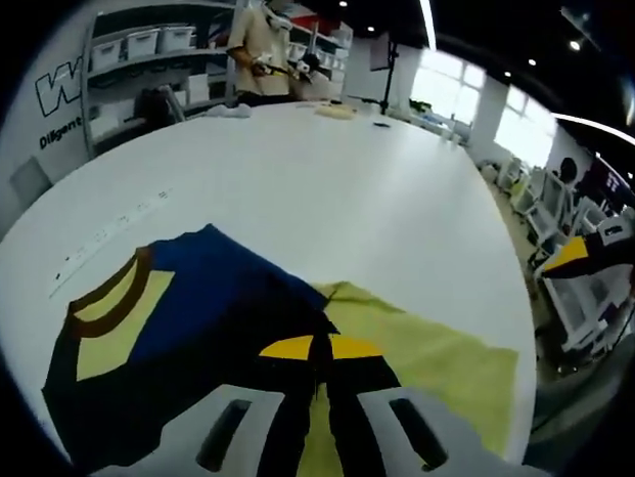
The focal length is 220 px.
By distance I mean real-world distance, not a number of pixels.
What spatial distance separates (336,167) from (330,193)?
120mm

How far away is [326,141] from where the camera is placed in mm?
566

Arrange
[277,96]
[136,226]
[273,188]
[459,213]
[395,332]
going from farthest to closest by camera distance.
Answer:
[277,96] > [459,213] > [273,188] > [136,226] > [395,332]

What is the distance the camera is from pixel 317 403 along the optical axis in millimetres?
120

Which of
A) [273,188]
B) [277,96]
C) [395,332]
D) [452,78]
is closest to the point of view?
[395,332]

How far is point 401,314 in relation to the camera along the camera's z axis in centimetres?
18.8

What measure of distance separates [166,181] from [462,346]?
494 millimetres

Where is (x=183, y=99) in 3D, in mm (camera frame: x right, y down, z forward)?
(-1292, -1329, 1468)

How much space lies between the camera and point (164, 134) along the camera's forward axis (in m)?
0.55

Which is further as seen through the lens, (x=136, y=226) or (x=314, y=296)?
(x=136, y=226)

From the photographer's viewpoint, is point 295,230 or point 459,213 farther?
point 459,213

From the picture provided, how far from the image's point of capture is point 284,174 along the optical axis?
369mm

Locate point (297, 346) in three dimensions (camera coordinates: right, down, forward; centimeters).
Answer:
(-1.0, 5.0, 9.2)

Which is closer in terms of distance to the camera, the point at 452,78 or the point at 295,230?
the point at 295,230

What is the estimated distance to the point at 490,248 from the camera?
29.9 cm

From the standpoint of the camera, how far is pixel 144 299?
0.15 m

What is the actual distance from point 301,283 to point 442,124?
4097mm

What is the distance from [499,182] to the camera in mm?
3740

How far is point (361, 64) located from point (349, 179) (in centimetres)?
527.1

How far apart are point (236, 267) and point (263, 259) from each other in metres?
0.03

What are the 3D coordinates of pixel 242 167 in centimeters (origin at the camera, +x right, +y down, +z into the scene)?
(-14.0, -13.3, 37.5)

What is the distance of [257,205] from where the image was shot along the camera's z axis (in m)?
0.29

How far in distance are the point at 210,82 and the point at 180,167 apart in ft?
7.60
